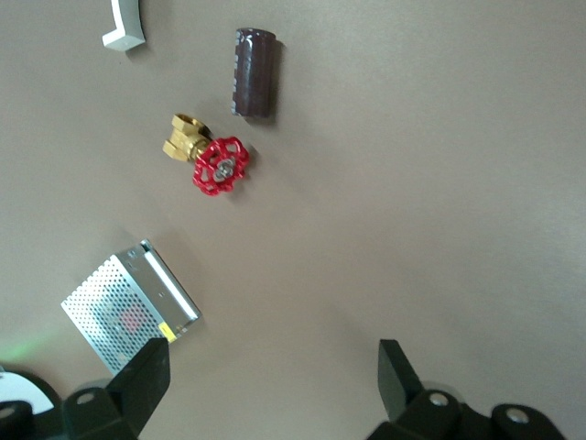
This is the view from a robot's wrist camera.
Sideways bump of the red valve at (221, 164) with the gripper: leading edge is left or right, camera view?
left

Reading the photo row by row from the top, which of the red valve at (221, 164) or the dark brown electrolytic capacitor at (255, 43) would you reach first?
the dark brown electrolytic capacitor

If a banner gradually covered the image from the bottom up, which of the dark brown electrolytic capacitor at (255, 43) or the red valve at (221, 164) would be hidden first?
the red valve

